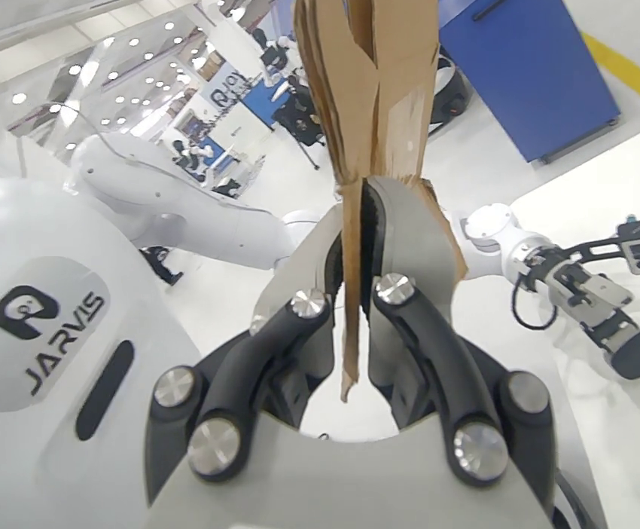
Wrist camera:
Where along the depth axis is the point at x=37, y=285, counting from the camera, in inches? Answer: 9.4 in
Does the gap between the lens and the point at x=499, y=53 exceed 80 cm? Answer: Yes
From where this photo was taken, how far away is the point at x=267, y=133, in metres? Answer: 4.863 m
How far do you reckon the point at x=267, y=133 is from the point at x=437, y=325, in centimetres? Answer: 516.0 cm
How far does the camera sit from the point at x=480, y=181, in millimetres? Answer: 1902 mm
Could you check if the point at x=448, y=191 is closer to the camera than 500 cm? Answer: Yes
